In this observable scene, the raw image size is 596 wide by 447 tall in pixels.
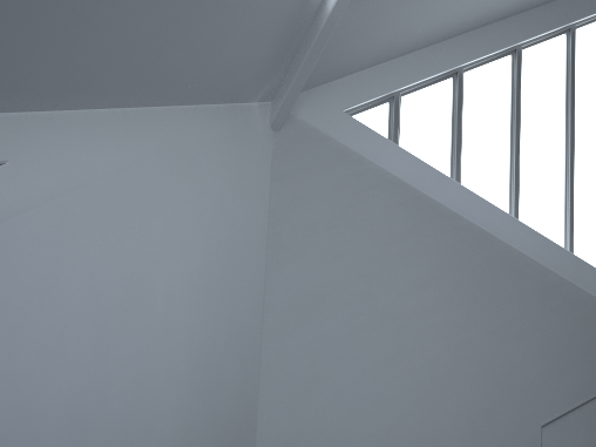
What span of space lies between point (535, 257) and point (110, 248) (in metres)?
8.70

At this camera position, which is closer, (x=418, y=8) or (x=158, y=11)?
(x=158, y=11)

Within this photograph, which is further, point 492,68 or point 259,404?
point 492,68

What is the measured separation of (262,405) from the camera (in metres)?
15.3

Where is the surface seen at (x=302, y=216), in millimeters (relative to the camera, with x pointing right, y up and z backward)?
(71, 107, -15983)

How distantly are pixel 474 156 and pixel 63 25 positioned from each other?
983 centimetres

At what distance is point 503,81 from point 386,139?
10.8 ft

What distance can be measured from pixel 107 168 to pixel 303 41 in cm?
439

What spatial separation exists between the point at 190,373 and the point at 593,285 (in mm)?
8322

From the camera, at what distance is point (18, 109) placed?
10.6m

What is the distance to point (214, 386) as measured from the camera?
45.9ft

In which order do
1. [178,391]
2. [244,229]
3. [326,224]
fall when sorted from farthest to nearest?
[326,224]
[244,229]
[178,391]

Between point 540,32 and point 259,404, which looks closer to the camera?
point 259,404

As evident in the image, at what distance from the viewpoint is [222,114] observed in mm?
14448

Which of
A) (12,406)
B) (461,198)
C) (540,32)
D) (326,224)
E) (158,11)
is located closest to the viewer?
(12,406)

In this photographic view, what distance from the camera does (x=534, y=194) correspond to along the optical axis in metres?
18.8

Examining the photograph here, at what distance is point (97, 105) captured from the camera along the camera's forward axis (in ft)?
38.7

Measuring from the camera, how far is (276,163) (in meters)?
15.9

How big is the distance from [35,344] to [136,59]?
10.9 feet

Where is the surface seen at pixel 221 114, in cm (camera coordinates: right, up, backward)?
(-104, 149, -1442)

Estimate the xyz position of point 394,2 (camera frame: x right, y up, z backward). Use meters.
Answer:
(1.46, 3.33, -15.68)

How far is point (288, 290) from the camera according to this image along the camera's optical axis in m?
15.7

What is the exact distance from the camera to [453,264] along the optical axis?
56.0 feet
